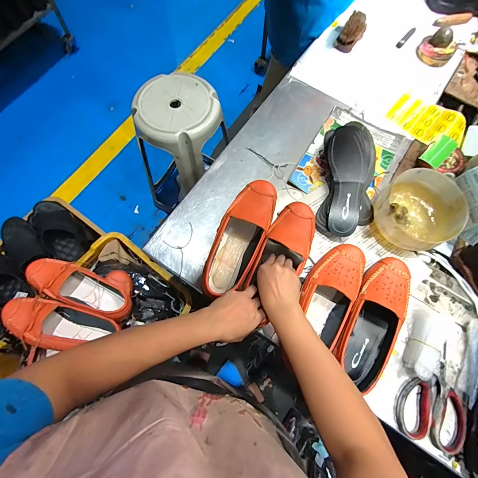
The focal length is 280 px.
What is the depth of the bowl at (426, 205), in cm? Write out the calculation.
Opposite edges: (374, 210), (468, 210)
Real size across the line of sight ≈ 18.8 cm
Apparent size = 468 - 374 = 94 px
Distance from the camera = focal length * real size / apparent size = 280 * 18.8 / 94 = 56.0 cm
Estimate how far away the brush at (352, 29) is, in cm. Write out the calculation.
Opposite edges: (364, 13), (339, 51)
Real size across the line of sight ≈ 11.8 cm
Apparent size = sqrt((364 - 339)^2 + (51 - 13)^2) = 45 px
Distance from the camera = focal length * real size / apparent size = 280 * 11.8 / 45 = 73.4 cm
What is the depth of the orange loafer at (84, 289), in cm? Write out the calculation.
Opposite edges: (26, 266), (132, 303)
Real size across the line of sight ≈ 26.1 cm
Apparent size = sqrt((132 - 26)^2 + (303 - 266)^2) = 112 px
Distance from the camera = focal length * real size / apparent size = 280 * 26.1 / 112 = 65.2 cm
